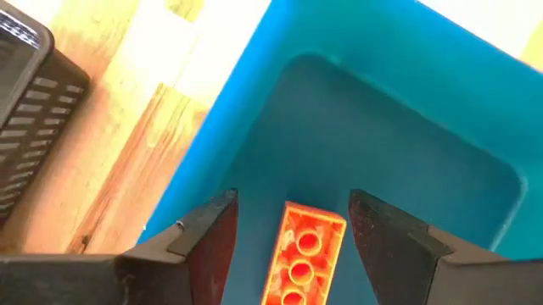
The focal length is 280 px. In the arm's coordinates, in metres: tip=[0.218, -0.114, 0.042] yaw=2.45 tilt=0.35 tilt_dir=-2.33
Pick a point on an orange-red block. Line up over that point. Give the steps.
Orange-red block: pixel (311, 230)
Where the gripper would land: (287, 186)
Gap right in the image ≈ 0.010 m
Gap up in the image ≈ -0.020 m
Image right, in the arm's axes = (cos(yaw), sin(yaw)) = (cos(2.45), sin(2.45)) = (-0.770, 0.638)
Image up, in the arm's axes = (-sin(yaw), cos(yaw)) = (-0.638, -0.770)
Move = gap right × image right + gap up × image up = 0.010 × (-0.770, 0.638) + (-0.020) × (-0.638, -0.770) = (0.005, 0.022) m
Target = tip + move = (0.218, -0.114) + (0.005, 0.022) = (0.223, -0.092) m
Distance to move = √(0.005² + 0.022²) = 0.023 m
Lined up before moving (within 0.02 m)? 0.023 ≥ 0.02, so no
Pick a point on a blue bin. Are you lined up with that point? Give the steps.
Blue bin: pixel (374, 102)
Where the gripper would land: (287, 186)
Gap right in the image ≈ 0.052 m
Gap up in the image ≈ 0.051 m
Image right, in the arm's axes = (cos(yaw), sin(yaw)) = (cos(2.45), sin(2.45)) = (-0.770, 0.638)
Image up, in the arm's axes = (-sin(yaw), cos(yaw)) = (-0.638, -0.770)
Move = gap right × image right + gap up × image up = 0.052 × (-0.770, 0.638) + 0.051 × (-0.638, -0.770) = (-0.073, -0.006) m
Target = tip + move = (0.218, -0.114) + (-0.073, -0.006) = (0.145, -0.120) m
Distance to move = √((-0.073)² + (-0.006)²) = 0.073 m
Lined up (within 0.02 m)? 0.073 ≥ 0.02, so no
